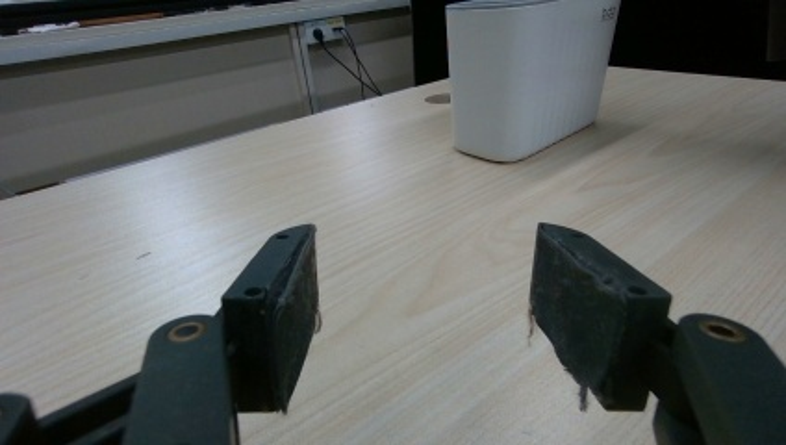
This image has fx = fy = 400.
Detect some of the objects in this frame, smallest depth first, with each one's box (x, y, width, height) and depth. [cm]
1. white plastic bin: [447, 0, 172, 161]; 27.9 cm
2. white power outlet: [304, 17, 41, 27]; 156.8 cm

